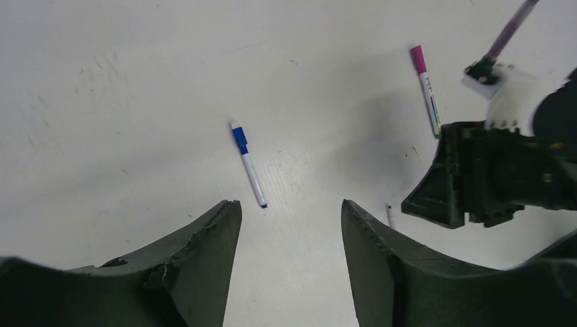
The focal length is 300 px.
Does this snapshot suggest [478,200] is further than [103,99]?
No

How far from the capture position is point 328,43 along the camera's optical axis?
0.402 metres

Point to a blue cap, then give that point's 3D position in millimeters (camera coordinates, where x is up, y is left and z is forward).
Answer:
(239, 137), at (35, 64, 357)

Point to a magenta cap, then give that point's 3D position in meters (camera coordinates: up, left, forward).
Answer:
(418, 60), at (0.153, -0.183, 0.426)

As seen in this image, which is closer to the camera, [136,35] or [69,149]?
[69,149]

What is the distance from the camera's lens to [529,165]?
0.777ft

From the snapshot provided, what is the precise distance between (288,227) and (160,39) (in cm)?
27.9

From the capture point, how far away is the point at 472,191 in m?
0.274

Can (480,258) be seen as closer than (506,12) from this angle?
Yes

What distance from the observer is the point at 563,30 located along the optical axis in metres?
0.506

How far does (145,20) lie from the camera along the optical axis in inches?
13.74

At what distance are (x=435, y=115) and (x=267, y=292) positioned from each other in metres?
0.338

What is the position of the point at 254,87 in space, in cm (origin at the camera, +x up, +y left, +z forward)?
(10.0, 4.8, 37.6)

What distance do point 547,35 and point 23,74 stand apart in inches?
29.88

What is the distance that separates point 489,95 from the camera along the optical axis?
10.47 inches

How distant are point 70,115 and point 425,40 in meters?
0.480

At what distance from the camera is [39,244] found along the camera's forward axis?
1.030 ft

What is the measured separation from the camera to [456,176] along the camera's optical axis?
0.278 meters

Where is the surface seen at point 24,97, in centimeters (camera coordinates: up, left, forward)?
(7.4, 29.2, 31.7)
